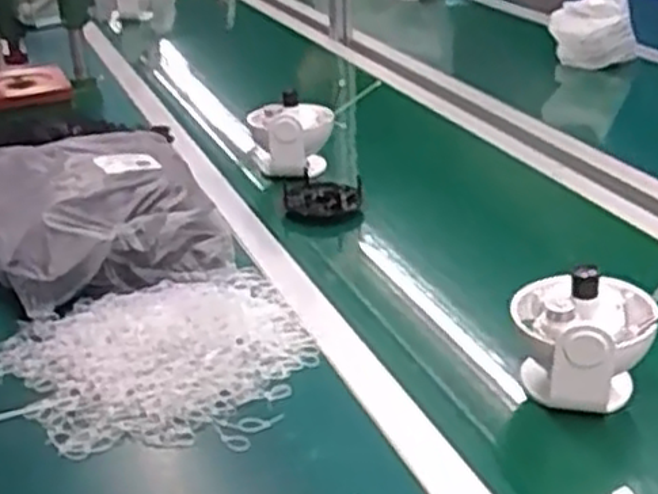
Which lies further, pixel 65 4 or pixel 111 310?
pixel 65 4

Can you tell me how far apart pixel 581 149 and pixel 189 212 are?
0.620 m

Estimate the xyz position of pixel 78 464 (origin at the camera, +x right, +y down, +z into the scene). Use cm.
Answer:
(-20.4, 17.7, 72.7)

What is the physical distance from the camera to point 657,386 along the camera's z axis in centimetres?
76.7

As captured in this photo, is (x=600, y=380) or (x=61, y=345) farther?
(x=61, y=345)

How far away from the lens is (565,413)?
30.86 inches

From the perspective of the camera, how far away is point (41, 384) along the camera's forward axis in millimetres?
823

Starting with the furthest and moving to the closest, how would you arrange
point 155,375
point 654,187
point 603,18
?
point 603,18 > point 654,187 > point 155,375

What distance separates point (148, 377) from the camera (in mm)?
810

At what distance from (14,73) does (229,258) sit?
2.477 ft

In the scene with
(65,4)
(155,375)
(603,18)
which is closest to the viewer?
(155,375)

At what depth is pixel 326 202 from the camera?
115.9 cm

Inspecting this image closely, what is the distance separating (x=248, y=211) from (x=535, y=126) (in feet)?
1.680

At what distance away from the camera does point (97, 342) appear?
0.858 m

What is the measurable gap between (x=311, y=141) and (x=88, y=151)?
0.304 m

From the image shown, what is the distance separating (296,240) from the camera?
1.159 meters

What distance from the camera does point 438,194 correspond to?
1.547 m

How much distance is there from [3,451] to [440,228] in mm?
921

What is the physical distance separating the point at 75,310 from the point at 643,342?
0.557 meters

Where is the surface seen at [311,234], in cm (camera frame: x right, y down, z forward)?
(-2.3, -1.7, 115.6)

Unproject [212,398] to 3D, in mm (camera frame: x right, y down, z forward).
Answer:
(-103, 133, 791)

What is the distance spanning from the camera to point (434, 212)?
5.067 ft

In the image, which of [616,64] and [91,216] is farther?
[616,64]
